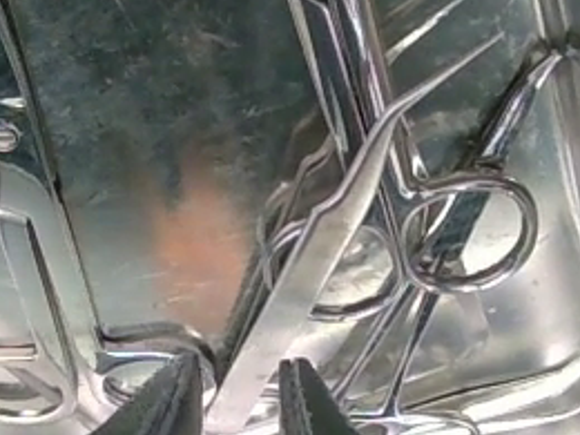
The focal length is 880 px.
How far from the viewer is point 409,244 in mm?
162

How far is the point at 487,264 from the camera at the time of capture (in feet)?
0.56

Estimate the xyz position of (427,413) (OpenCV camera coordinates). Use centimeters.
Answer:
(3.3, 4.7, 20.8)

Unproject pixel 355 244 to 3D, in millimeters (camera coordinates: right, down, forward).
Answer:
(12, 5, 161)

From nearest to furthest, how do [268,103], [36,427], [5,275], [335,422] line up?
1. [335,422]
2. [268,103]
3. [5,275]
4. [36,427]

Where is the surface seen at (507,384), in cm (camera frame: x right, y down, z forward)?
(5.2, 4.0, 20.7)

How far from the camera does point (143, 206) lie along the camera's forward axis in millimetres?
147

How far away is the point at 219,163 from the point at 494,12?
0.05 m

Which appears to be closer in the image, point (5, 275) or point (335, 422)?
point (335, 422)

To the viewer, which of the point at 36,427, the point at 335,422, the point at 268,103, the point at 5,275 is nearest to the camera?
the point at 335,422

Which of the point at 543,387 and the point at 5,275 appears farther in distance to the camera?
the point at 543,387

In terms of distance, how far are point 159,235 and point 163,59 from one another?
3.8 centimetres

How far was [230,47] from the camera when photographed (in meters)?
0.12

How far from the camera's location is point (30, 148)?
13.3cm

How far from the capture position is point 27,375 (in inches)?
7.08

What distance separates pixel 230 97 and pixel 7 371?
0.08 m

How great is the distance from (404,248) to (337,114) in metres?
0.04

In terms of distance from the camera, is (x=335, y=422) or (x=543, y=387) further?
(x=543, y=387)

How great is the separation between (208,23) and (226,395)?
0.301ft

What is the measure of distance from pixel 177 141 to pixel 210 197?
0.01 meters

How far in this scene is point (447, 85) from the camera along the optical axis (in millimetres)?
135

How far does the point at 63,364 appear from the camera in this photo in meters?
0.18

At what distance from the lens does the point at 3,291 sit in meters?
0.16
